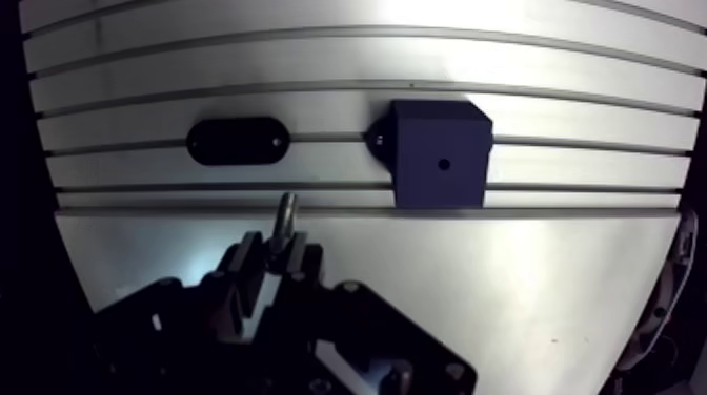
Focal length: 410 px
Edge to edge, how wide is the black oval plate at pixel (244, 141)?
4.3 centimetres
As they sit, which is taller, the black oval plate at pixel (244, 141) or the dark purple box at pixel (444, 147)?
the dark purple box
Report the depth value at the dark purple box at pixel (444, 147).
30.3 centimetres
